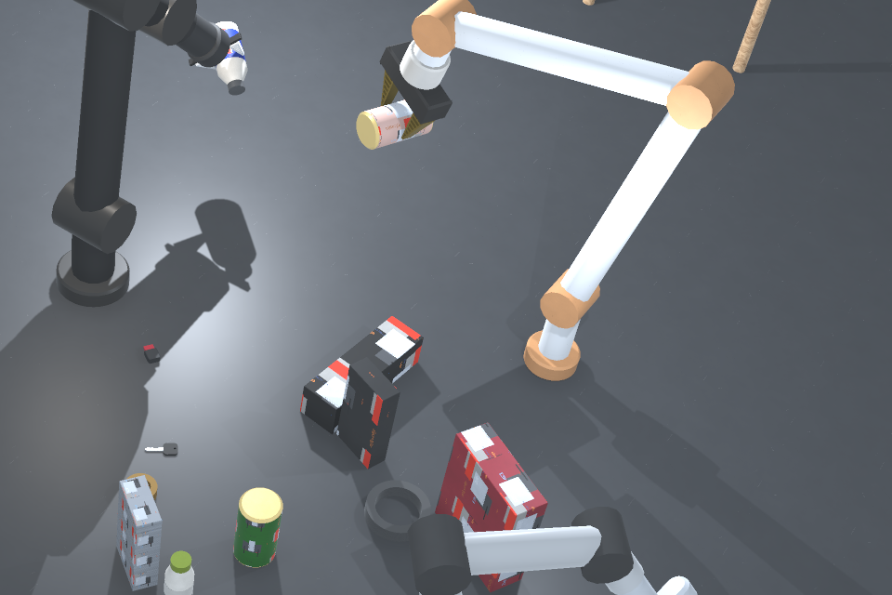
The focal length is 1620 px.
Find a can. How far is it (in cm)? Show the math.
Location: (386, 125)
Edges: (388, 105), (398, 140)
Apparent size = sqrt((398 - 388)^2 + (140 - 105)^2) = 36 px
Physical size: about 6.3 cm
Depth = focal length * physical size / apparent size = 1620 * 6.3 / 36 = 283.5 cm
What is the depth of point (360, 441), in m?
2.635
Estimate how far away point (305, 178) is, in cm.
312.5
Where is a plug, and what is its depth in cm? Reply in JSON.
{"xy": [151, 354], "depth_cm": 272.8}
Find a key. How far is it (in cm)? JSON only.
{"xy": [165, 449], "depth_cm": 260.4}
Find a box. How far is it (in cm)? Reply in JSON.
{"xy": [489, 492], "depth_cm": 243.0}
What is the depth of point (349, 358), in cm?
272.7
